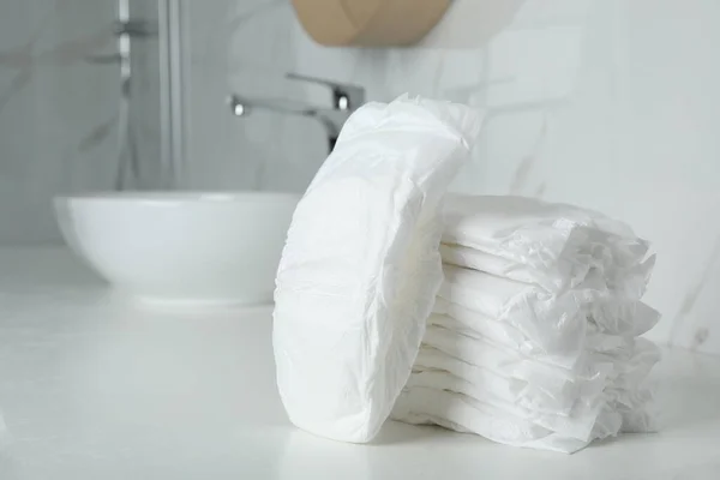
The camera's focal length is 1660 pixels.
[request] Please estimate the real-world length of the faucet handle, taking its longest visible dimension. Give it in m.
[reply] It comes to about 0.1 metres.
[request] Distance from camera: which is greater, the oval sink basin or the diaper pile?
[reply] The oval sink basin is more distant.
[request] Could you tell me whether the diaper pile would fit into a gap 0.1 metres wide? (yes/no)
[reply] No.
